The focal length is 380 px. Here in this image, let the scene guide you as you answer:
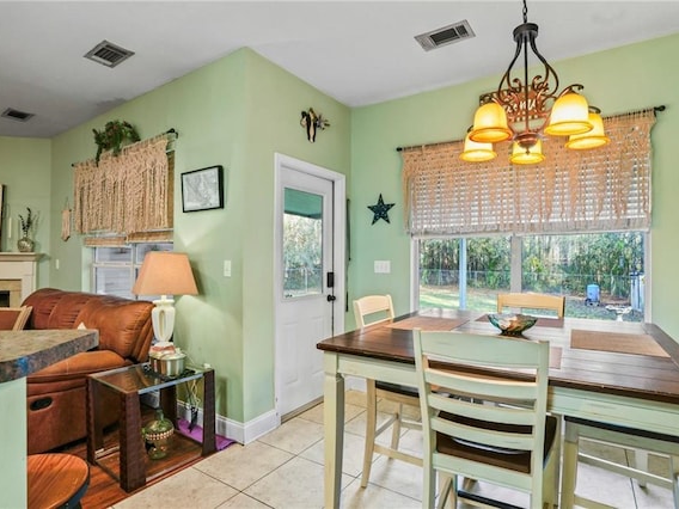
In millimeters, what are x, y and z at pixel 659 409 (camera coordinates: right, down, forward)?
(996, 481, 1146)

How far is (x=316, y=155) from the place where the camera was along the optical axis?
10.9 ft

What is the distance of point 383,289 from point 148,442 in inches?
85.1

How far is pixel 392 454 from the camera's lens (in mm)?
1941

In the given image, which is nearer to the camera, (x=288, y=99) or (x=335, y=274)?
(x=288, y=99)

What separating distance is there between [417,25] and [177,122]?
199cm

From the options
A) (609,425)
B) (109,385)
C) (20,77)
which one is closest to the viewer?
(609,425)

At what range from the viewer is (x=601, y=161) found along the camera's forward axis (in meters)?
2.57

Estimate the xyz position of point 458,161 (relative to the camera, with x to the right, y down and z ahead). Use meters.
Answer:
(1.00, -0.77, 3.14)

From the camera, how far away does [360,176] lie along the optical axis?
3.73 metres

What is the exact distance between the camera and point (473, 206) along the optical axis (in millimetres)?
3091

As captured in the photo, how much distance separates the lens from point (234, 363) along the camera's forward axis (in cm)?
270

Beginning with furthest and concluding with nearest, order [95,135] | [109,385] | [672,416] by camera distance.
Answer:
1. [95,135]
2. [109,385]
3. [672,416]

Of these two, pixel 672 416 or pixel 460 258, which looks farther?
pixel 460 258

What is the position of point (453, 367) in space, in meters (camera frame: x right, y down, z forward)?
(0.46, 0.45, 1.50)

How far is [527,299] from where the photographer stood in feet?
8.29

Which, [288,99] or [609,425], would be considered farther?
[288,99]

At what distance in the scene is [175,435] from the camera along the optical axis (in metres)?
2.75

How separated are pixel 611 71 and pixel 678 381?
234cm

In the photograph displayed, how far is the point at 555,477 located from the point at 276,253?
216 centimetres

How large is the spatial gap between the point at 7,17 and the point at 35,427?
8.27 feet

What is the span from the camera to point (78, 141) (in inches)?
177

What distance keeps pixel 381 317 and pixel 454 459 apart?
2158mm
